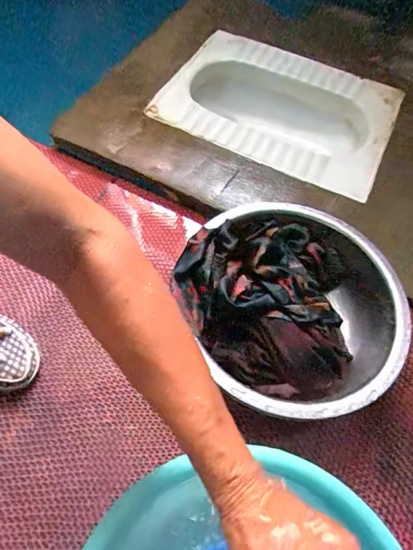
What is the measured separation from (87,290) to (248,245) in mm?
287

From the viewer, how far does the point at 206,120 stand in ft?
2.624

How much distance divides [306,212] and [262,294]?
18.8cm

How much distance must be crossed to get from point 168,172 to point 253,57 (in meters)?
0.424

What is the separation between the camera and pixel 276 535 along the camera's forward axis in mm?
230

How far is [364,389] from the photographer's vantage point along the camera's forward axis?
0.451 metres

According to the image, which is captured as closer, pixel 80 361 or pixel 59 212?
pixel 59 212

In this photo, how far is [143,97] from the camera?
0.749 m

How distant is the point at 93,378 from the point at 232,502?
33.3cm

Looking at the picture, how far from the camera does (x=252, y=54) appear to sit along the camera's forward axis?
0.868 meters

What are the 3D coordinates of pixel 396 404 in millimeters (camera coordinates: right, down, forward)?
(278, 190, 536)

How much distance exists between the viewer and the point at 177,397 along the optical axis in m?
0.258

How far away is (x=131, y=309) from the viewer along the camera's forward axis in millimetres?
263

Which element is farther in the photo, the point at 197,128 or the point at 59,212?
the point at 197,128

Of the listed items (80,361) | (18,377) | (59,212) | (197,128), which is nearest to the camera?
(59,212)

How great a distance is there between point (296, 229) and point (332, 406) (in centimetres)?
27.3

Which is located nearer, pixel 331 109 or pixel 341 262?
pixel 341 262

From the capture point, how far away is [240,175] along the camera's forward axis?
0.698m

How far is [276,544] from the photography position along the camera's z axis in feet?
0.740

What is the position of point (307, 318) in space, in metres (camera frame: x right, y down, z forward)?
(0.130, 0.057, 0.472)

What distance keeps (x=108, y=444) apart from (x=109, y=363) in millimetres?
109

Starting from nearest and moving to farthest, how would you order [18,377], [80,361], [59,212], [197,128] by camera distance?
1. [59,212]
2. [18,377]
3. [80,361]
4. [197,128]

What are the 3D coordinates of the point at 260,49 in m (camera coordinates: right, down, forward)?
(0.128, -0.536, 0.861)
